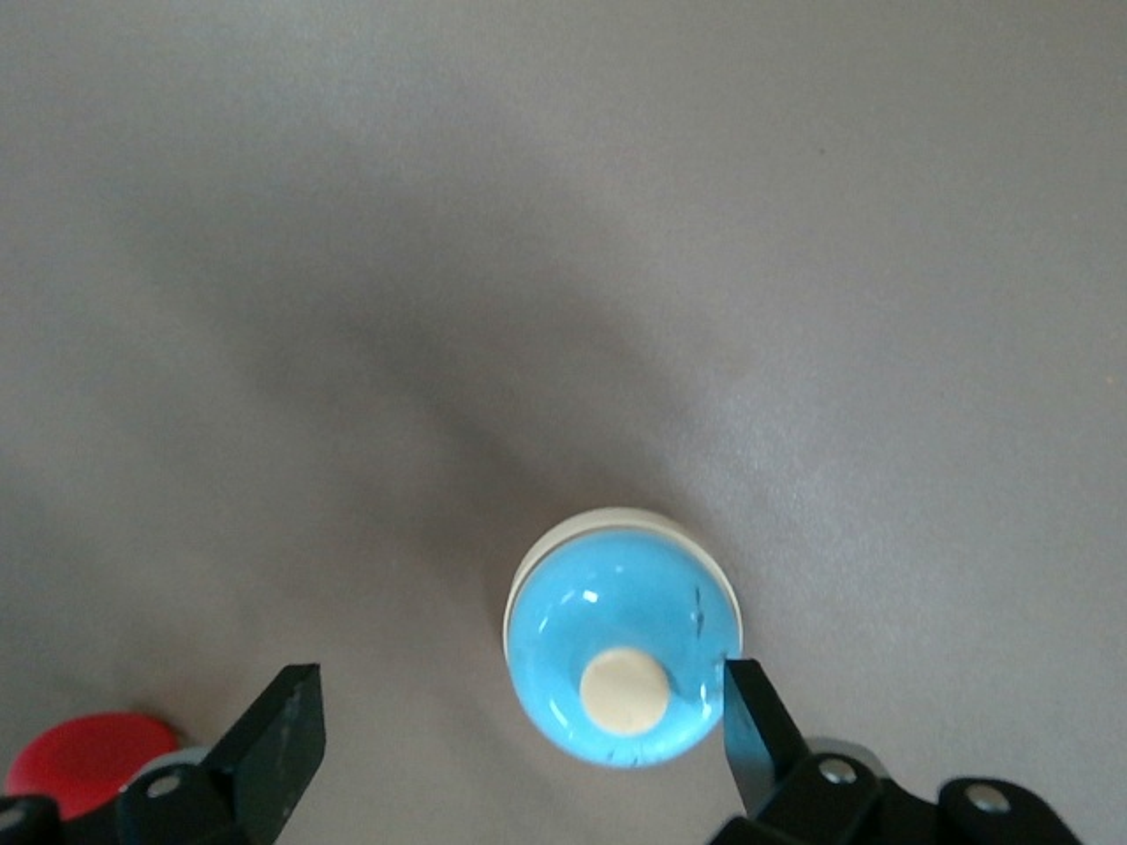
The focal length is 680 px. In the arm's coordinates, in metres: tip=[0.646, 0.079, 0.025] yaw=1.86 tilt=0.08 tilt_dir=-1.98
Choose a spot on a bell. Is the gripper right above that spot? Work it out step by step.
Bell: pixel (622, 636)
Spot straight below the gripper: (522, 673)
Offset right in the image ≈ 0.025 m
Offset up in the image ≈ 0.013 m
Image right, in the arm's axes = (cos(yaw), sin(yaw)) = (cos(1.86), sin(1.86)) = (-0.285, 0.958)
Image up, in the arm's axes = (-sin(yaw), cos(yaw)) = (-0.958, -0.285)
Move = offset right × image right + offset up × image up = 0.025 × (-0.285, 0.958) + 0.013 × (-0.958, -0.285) = (-0.020, 0.020) m
Target = tip + move = (0.646, 0.079) + (-0.020, 0.020) = (0.626, 0.099) m
Length of the move = √((-0.020)² + 0.020²) = 0.028 m
Lined up (within 0.02 m)? 0.028 ≥ 0.02, so no
